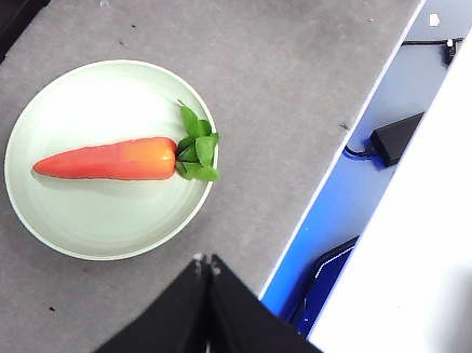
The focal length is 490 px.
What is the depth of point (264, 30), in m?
0.513
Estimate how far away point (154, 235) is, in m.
0.436
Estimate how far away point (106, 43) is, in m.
0.521
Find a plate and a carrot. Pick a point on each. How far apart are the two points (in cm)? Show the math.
Plate: at (113, 100), depth ≈ 49.2 cm
Carrot: at (135, 160), depth ≈ 43.9 cm
Offset in the image plane ≈ 6.8 cm
Depth offset = 49.2 - 43.9 = 5.3 cm
Total distance = √(offset in the image plane² + depth offset²) = √(6.8² + 5.3²) = 8.6 cm
